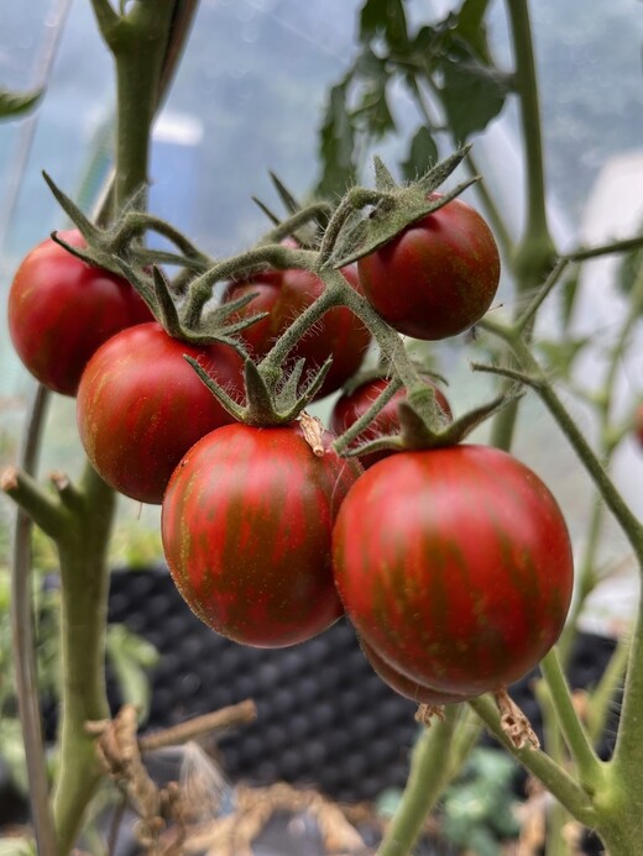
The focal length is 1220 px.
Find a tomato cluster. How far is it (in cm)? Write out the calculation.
Position in the image: (291, 492)
Edges: (19, 269), (558, 635)
Size in pixels = √((558 − 19)² + (635 − 269)²) = 652 px
True size ≈ 13.2 cm
Distance from the camera = focal length × true size ÷ size in pixels = 1220 × 13.2 ÷ 652 = 24.7 cm
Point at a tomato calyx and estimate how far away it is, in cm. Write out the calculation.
Position in the image: (418, 424)
Edges: (334, 444), (519, 394)
Size in pixels = √((519 − 334)² + (444 − 394)²) = 192 px
True size ≈ 3.7 cm
Distance from the camera = focal length × true size ÷ size in pixels = 1220 × 3.7 ÷ 192 = 23.5 cm
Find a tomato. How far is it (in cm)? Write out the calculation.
Position in the image: (454, 566)
Edges: (387, 460), (523, 675)
Size in pixels = √((523 − 387)² + (675 − 460)²) = 254 px
True size ≈ 4.7 cm
Distance from the camera = focal length × true size ÷ size in pixels = 1220 × 4.7 ÷ 254 = 22.6 cm
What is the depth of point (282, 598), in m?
0.244
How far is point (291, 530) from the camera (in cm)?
24.3
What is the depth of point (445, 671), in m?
0.225
